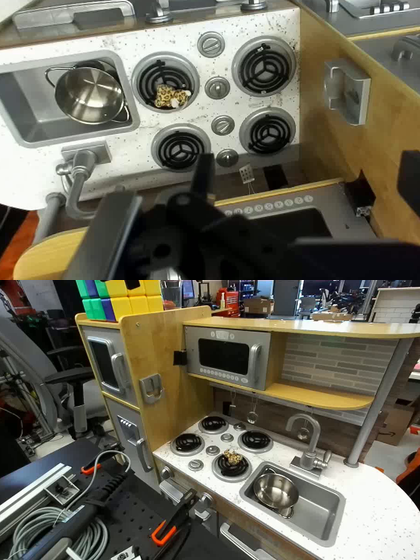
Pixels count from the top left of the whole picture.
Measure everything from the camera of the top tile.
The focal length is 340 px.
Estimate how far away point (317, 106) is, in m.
0.621
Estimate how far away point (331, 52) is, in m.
0.513
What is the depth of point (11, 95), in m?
0.675
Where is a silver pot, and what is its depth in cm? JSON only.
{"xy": [88, 96], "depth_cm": 68.5}
